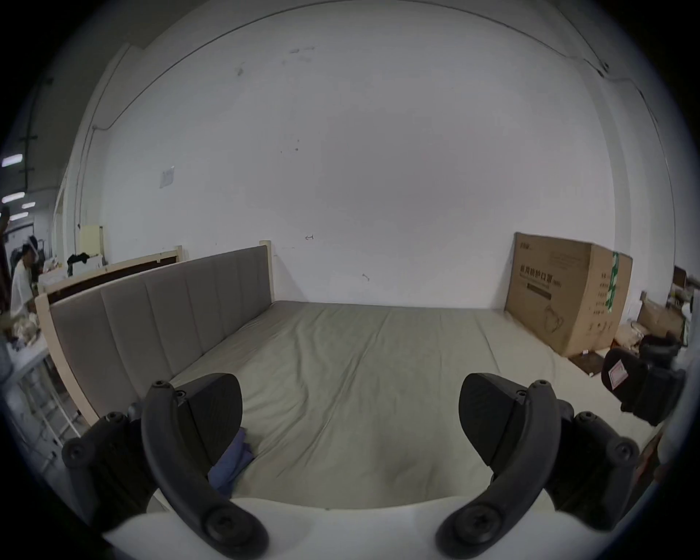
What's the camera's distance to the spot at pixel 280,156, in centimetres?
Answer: Roughly 104.4 cm.
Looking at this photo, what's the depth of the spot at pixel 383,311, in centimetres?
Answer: Roughly 108.8 cm.
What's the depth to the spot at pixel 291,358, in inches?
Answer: Roughly 26.2 in.
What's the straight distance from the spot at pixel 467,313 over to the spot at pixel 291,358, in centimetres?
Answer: Roughly 93.6 cm.
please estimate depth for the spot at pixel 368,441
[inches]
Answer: Roughly 14.3 in.
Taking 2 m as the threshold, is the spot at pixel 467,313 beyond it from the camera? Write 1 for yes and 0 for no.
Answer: 0
